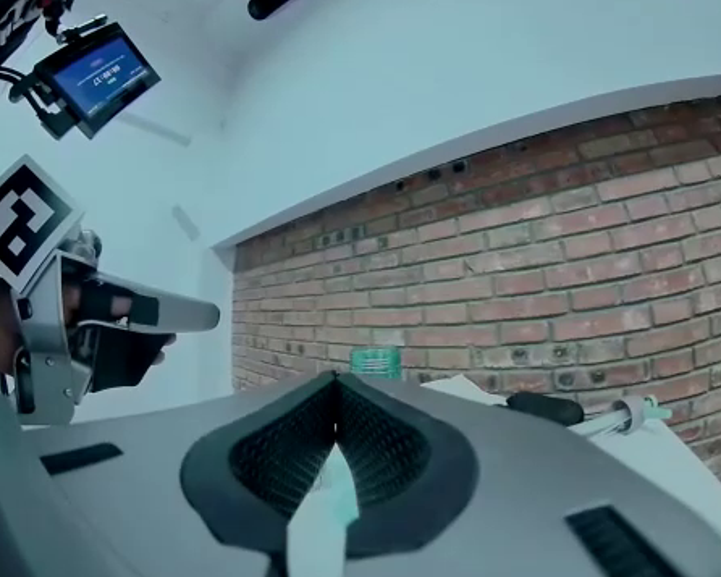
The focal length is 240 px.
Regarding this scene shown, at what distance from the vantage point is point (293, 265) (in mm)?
1020

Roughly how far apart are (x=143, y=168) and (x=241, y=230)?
2.667 feet

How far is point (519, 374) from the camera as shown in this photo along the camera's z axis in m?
0.537

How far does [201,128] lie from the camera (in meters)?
1.257

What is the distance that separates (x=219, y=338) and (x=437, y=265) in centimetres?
121.5

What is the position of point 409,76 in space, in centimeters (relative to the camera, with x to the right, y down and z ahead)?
(16.8, -63.9, 57.8)

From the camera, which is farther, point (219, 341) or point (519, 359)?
point (219, 341)

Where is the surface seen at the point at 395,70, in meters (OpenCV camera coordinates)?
(0.131, -0.702, 0.606)

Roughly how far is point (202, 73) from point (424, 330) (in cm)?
227.8

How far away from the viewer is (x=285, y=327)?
1.020 metres

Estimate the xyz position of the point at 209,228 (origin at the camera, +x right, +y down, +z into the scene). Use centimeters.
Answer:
(-90.0, -33.8, 125.7)

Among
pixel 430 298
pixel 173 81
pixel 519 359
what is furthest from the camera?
pixel 173 81

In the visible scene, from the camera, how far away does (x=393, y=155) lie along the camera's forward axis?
1.974ft

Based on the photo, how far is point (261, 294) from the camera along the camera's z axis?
1146 millimetres

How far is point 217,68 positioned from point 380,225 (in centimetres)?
204.1

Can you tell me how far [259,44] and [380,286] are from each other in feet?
7.406

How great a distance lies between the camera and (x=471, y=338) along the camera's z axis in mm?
611

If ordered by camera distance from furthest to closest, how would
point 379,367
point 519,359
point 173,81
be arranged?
1. point 173,81
2. point 519,359
3. point 379,367

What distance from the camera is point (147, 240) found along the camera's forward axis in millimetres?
1043

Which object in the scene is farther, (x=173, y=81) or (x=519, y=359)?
(x=173, y=81)

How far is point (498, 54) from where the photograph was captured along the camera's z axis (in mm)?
428

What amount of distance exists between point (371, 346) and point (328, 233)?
44.6 cm

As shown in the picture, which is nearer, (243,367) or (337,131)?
(337,131)
